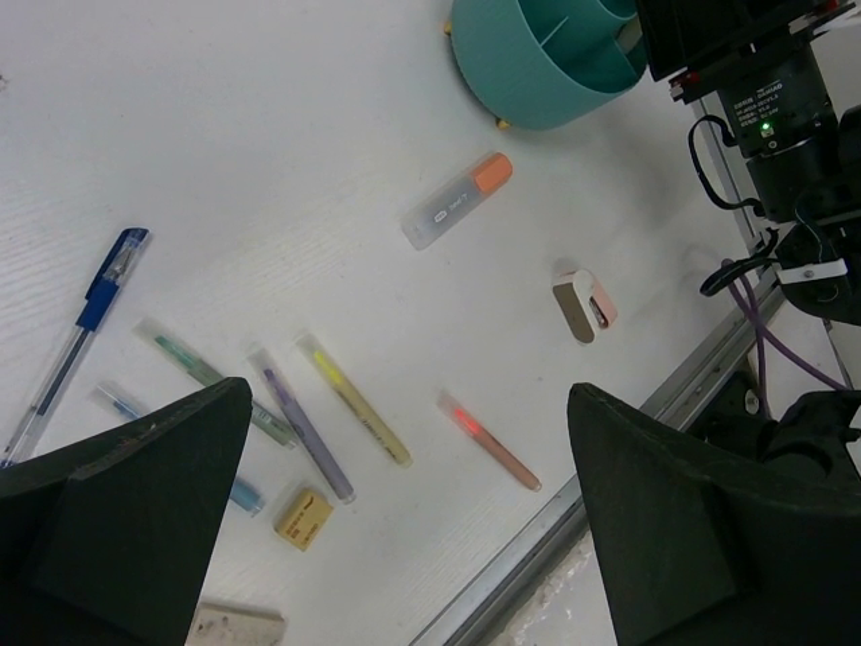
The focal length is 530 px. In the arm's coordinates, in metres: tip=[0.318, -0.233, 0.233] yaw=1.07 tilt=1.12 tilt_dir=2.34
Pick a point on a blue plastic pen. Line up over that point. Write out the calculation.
Blue plastic pen: at (81, 330)
Spot straight below the gripper: (240, 401)
Gap right in the image ≈ -0.089 m
Gap up in the image ≈ 0.037 m
Image right, in the arm's axes = (cos(yaw), sin(yaw)) = (cos(1.07), sin(1.07)) = (0.480, 0.877)
Image up, in the arm's axes = (-sin(yaw), cos(yaw)) = (-0.877, 0.480)
Move = gap right · image right + gap up · image up = -0.089 · (0.480, 0.877) + 0.037 · (-0.877, 0.480) = (-0.075, -0.060) m
Goal = tip + move = (0.318, -0.233) + (-0.075, -0.060) = (0.243, -0.293) m
Distance to move = √((-0.075)² + (-0.060)²) = 0.096 m
Lined up before the move (within 0.02 m)? 0.096 ≥ 0.02, so no
